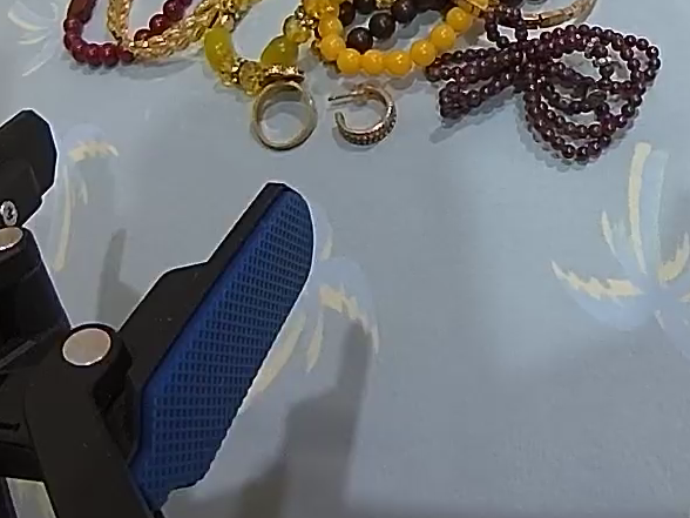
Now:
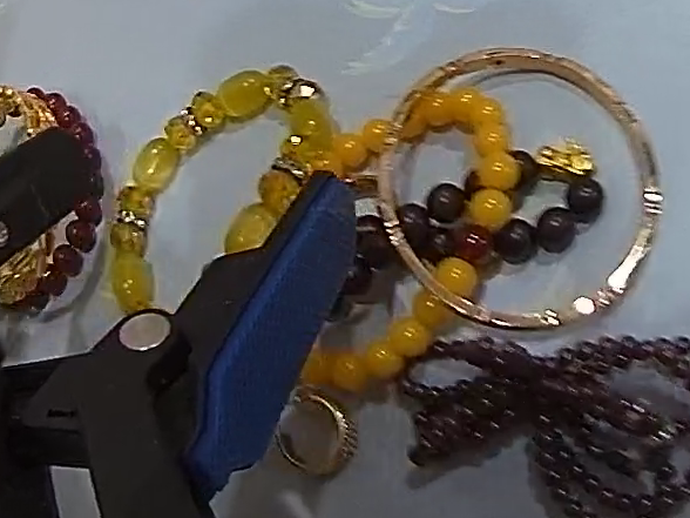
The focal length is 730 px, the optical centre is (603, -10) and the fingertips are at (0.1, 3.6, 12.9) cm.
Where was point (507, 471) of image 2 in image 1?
[502, 122]
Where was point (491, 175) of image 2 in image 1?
out of view
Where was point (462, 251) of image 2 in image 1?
out of view
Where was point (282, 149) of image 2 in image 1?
out of view
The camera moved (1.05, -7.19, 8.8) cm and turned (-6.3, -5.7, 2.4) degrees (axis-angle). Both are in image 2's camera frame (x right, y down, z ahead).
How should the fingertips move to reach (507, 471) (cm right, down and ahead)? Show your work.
In image 1: (502, 122)
Lens distortion: too large to triangulate
Depth: about 11.0 cm
Right of the camera: about -1.7 cm
Down from the camera: about 8.7 cm
From the fingertips = (right, down, depth) - fingertips = (-1.7, 8.7, 11.0) - (0.1, 3.6, 12.9) = (-1.8, 5.1, -1.9) cm
Between the fingers? no
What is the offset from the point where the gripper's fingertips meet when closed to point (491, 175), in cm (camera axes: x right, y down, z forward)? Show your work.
In image 1: out of view, so can't triangulate
Depth: about 13.3 cm
Right of the camera = (x - centre x) * depth / focal length = (491 - 603) * 13.3 / 730 = -2.0 cm
Down from the camera = (y - centre y) * depth / focal length = (175 - (-10)) * 13.3 / 730 = 3.4 cm
From the fingertips = (right, down, depth) - fingertips = (-2.0, 3.4, 13.3) - (0.1, 3.6, 12.9) = (-2.1, -0.2, 0.4) cm
Between the fingers? maybe
